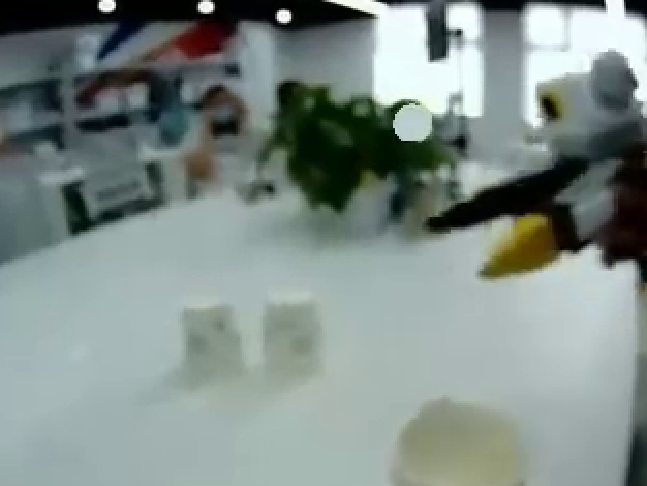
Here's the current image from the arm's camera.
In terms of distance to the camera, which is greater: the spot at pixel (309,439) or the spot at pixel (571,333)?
The spot at pixel (571,333)
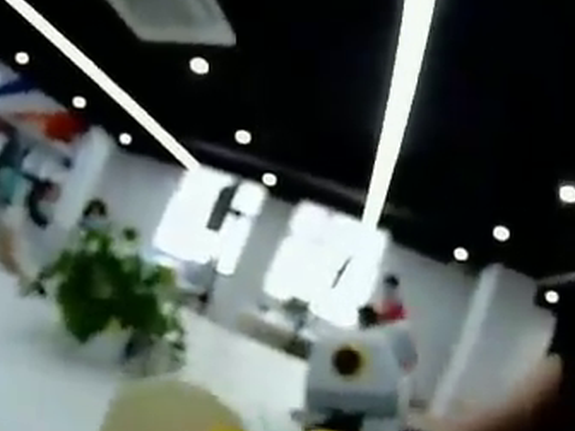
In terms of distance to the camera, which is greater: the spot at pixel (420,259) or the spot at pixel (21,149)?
The spot at pixel (420,259)
